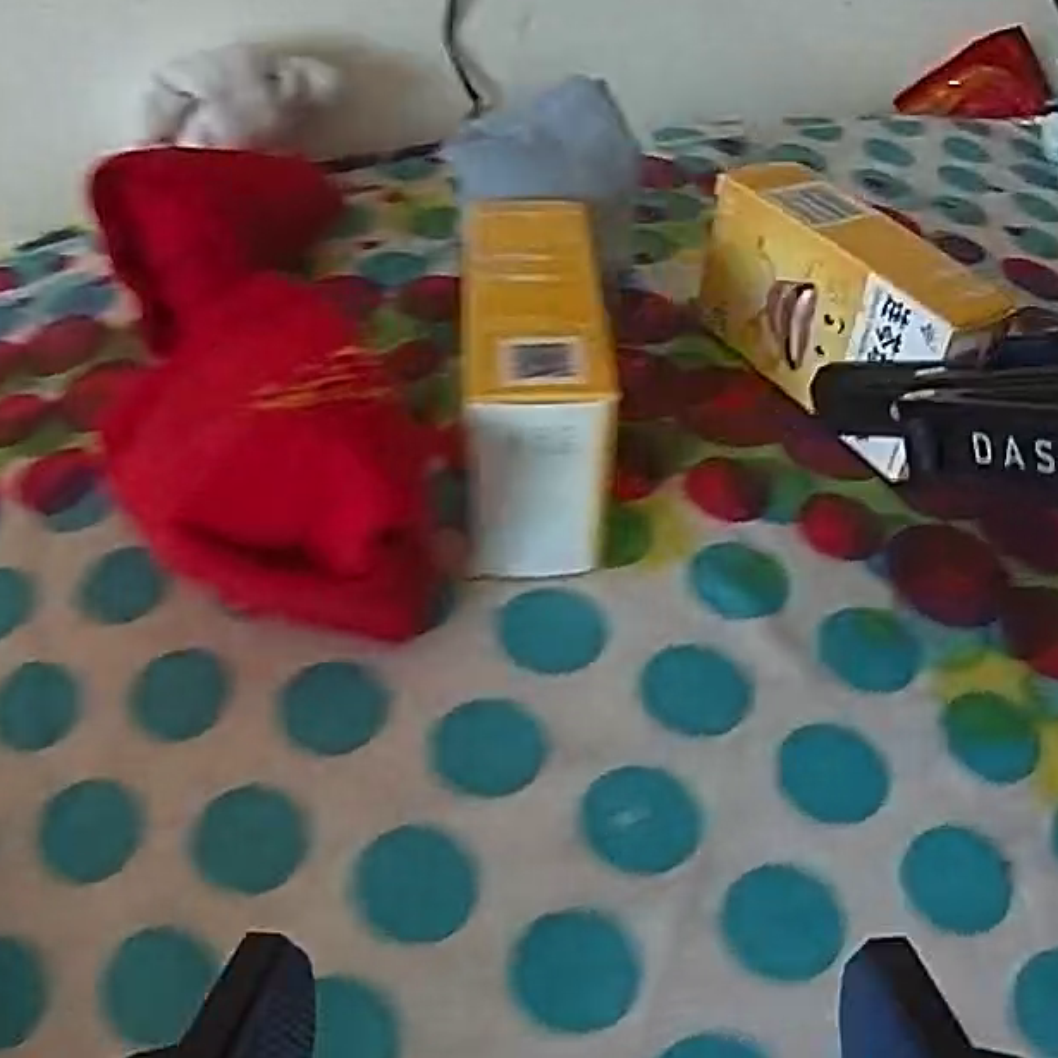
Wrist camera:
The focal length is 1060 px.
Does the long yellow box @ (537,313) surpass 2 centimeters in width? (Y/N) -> Y
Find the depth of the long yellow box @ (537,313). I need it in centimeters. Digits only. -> 22.1
